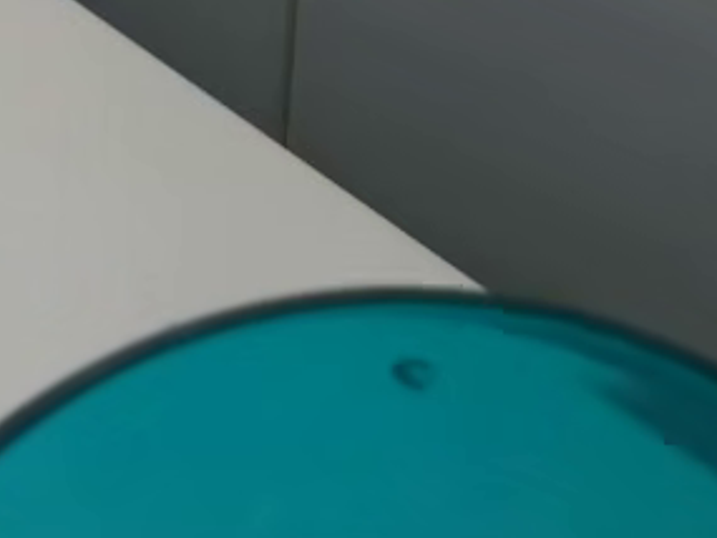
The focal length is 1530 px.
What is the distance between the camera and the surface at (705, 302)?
540 millimeters
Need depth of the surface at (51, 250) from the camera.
416 millimeters
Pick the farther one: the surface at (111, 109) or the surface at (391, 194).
the surface at (391, 194)
